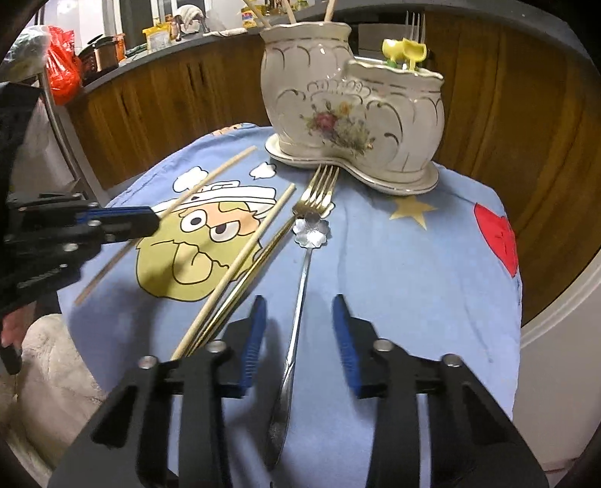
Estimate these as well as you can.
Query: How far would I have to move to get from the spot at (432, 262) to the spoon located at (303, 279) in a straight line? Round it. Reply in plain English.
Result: Close to 0.09 m.
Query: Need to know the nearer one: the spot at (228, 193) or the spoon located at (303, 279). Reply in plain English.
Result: Pretty sure it's the spoon located at (303, 279).
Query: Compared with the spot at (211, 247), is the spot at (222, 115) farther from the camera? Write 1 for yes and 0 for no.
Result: 1
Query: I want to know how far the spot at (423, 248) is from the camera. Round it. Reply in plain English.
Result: 0.16 m, roughly.
